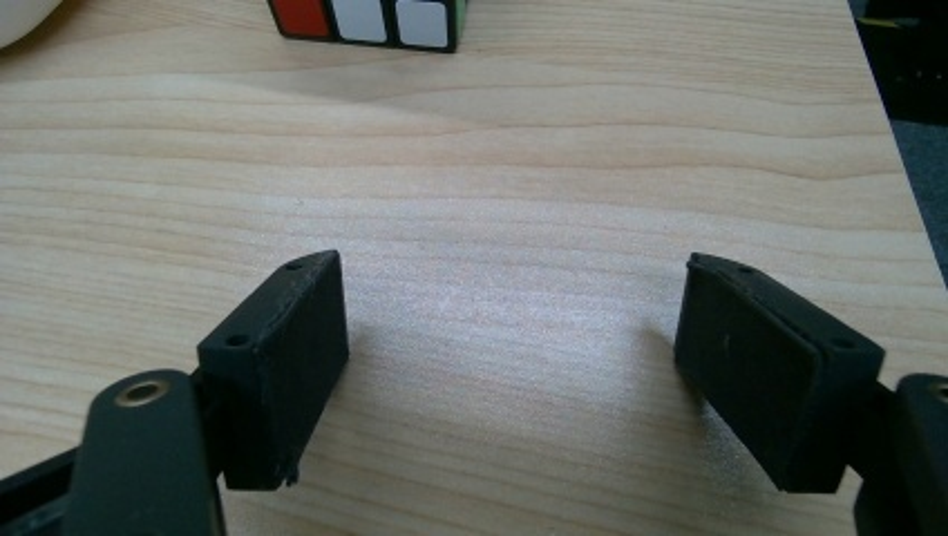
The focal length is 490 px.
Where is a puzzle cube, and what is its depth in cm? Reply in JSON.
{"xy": [419, 25], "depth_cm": 14.2}
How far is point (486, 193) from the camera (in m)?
0.12
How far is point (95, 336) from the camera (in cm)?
10.6
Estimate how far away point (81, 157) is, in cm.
13.0
